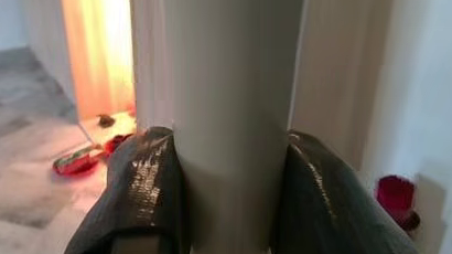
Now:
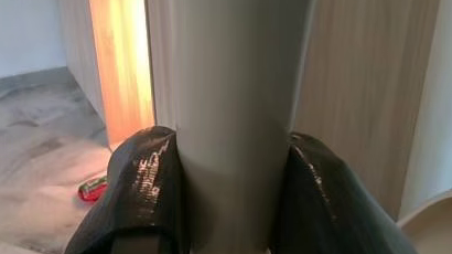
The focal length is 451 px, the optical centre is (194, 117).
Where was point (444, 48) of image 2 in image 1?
[401, 19]
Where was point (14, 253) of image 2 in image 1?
out of view
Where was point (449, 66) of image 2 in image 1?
[404, 36]
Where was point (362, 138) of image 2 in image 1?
[329, 101]
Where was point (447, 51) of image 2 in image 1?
[403, 22]
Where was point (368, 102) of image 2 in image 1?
[336, 68]
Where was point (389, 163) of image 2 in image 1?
[352, 125]
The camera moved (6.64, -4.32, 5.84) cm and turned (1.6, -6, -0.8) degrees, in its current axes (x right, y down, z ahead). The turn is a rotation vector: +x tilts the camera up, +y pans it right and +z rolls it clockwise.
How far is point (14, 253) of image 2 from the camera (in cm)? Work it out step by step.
Same point in image 1: out of view, so can't triangulate
Estimated depth ≈ 127.4 cm
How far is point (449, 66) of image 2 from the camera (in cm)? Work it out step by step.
Same point in image 1: (404, 36)
Lens distortion: small
Without the rotation = (404, 36) rotated by (-1.6, 6, 0.8) degrees = (465, 48)
Disparity in y = 48 − 66 = -18 px
Pixels from centre = 48 − 117 = -69 px
Depth = (focal length × move down − pixels from centre × move ahead) ÷ disparity = (451 × (-4.32) − (-69) × 5.84) ÷ (-18) = (-1948.32 − (-402.96)) ÷ (-18) = -1545.36 ÷ (-18) = 85.9 cm
